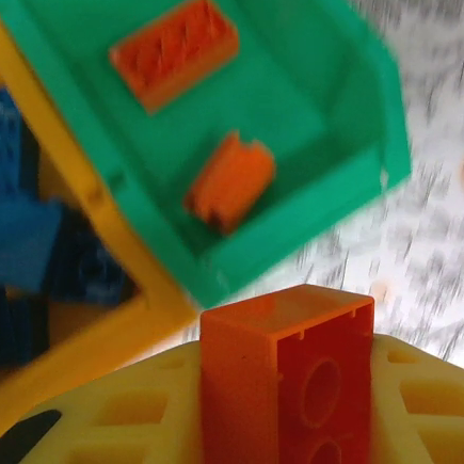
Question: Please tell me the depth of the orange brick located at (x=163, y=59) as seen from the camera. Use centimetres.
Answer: 22 cm from the camera.

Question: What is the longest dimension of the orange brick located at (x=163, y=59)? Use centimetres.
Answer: Around 6 cm, longest side.

